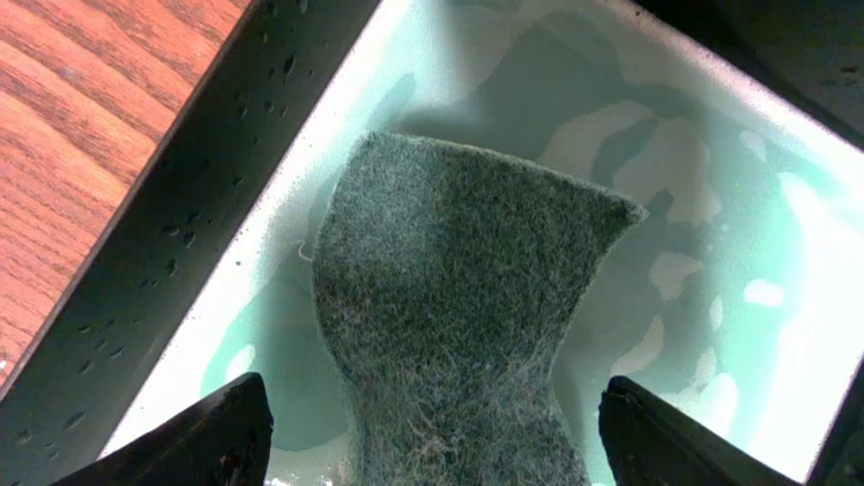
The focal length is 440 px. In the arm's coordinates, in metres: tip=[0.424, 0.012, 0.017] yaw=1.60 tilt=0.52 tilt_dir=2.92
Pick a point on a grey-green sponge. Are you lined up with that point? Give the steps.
Grey-green sponge: pixel (452, 311)
Going straight down, the gripper lands at: (431, 399)
Error right in the picture ≈ 0.004 m
Error up in the picture ≈ 0.019 m
Picture right, in the arm's axes = (cos(yaw), sin(yaw)) = (cos(1.60), sin(1.60)) = (-0.029, 1.000)
Picture up, in the arm's axes = (-sin(yaw), cos(yaw)) = (-1.000, -0.029)
Move = error right × picture right + error up × picture up = 0.004 × (-0.029, 1.000) + 0.019 × (-1.000, -0.029) = (-0.019, 0.003) m
Target = tip + move = (0.424, 0.012) + (-0.019, 0.003) = (0.405, 0.015) m
Length of the move = √((-0.019)² + 0.003²) = 0.019 m
Lined up (within 0.02 m)? 0.019 < 0.02, so yes
